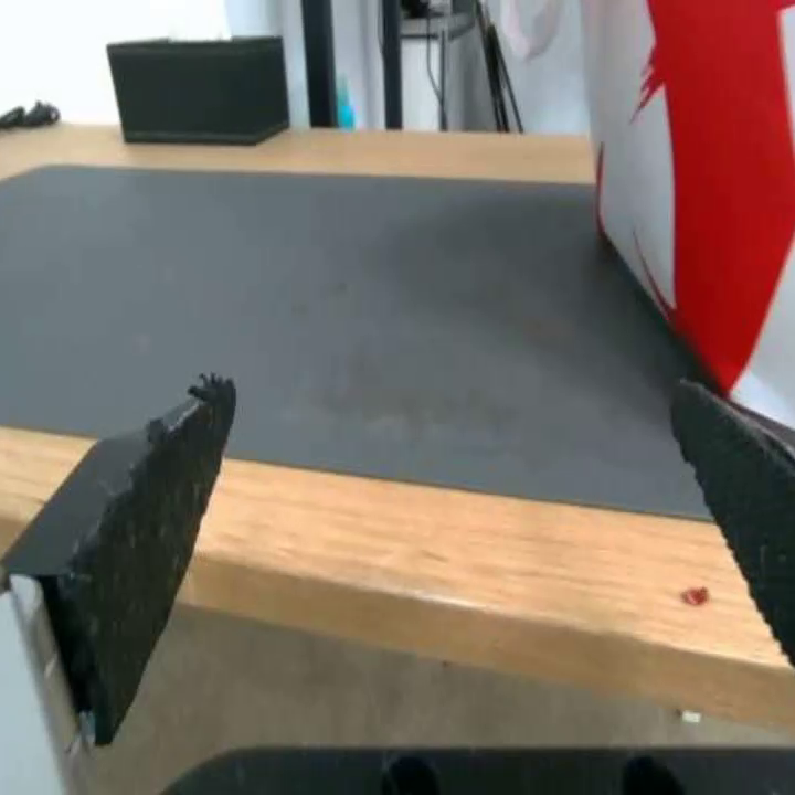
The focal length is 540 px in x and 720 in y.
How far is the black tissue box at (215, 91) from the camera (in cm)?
72.4
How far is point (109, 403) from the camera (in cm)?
30.2
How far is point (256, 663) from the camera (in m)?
1.108
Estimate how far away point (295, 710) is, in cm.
103.4
